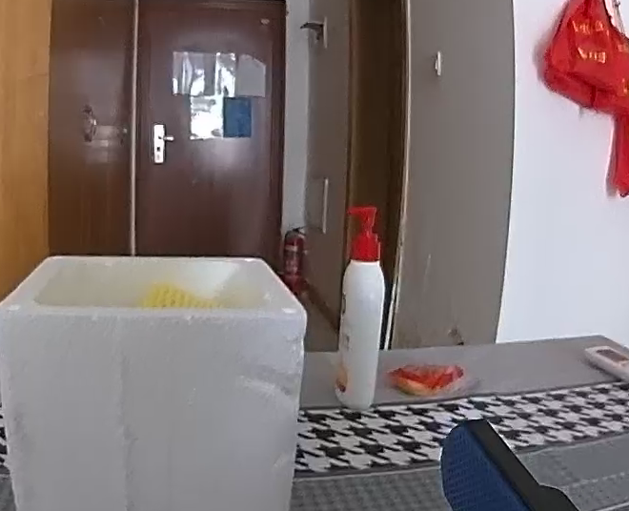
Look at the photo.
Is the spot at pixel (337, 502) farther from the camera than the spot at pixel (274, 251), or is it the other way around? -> spot at pixel (274, 251)
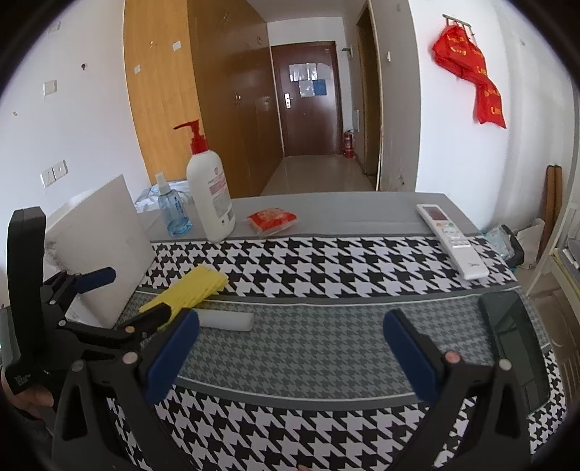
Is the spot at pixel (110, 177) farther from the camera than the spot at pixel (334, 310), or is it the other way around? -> spot at pixel (110, 177)
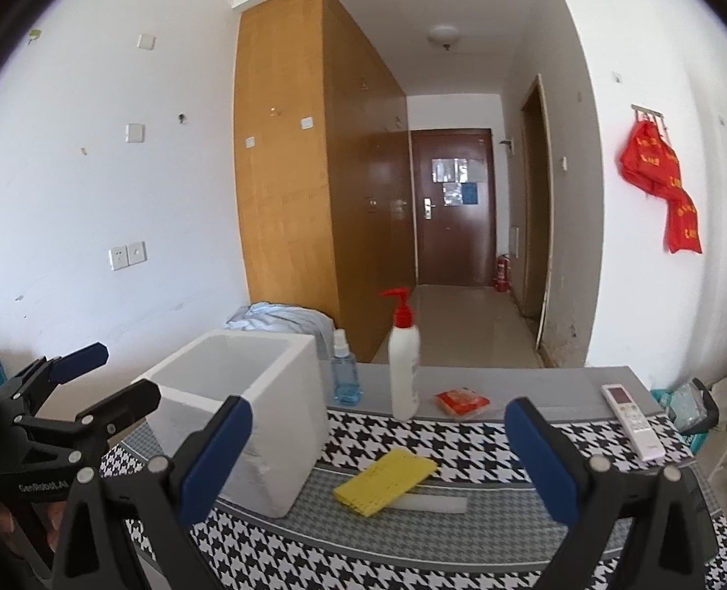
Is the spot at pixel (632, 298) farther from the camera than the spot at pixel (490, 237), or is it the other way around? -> spot at pixel (490, 237)
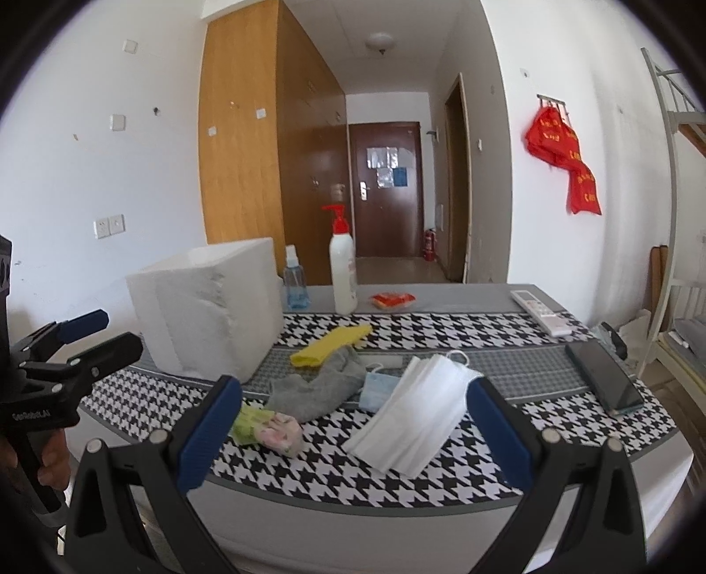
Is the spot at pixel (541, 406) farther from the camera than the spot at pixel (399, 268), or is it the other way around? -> spot at pixel (399, 268)
